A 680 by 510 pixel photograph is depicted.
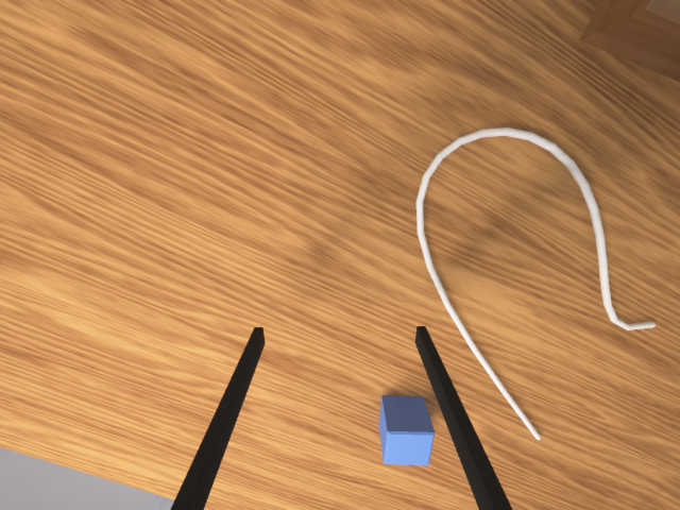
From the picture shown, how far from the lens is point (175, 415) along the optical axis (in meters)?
0.22

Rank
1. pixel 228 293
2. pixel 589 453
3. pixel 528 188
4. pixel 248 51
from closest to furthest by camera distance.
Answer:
1. pixel 248 51
2. pixel 528 188
3. pixel 228 293
4. pixel 589 453

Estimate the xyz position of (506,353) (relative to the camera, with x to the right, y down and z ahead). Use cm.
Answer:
(11.8, 7.0, 19.9)

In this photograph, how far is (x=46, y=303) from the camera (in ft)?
0.62

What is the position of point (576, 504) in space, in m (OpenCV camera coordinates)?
(0.216, 0.228, 0.256)

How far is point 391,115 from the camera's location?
0.483ft

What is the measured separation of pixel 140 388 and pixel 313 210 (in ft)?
0.63

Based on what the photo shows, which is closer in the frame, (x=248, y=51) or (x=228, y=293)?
(x=248, y=51)

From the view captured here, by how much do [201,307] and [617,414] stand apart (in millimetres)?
324

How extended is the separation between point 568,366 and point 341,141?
22.3cm

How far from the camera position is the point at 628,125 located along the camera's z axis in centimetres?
14.8

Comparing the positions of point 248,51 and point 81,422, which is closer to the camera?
point 248,51

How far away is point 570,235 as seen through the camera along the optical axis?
0.554 ft

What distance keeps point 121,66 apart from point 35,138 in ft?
0.22

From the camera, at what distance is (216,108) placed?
0.15m

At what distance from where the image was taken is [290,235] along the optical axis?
17.0 cm

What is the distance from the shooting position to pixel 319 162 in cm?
15.6
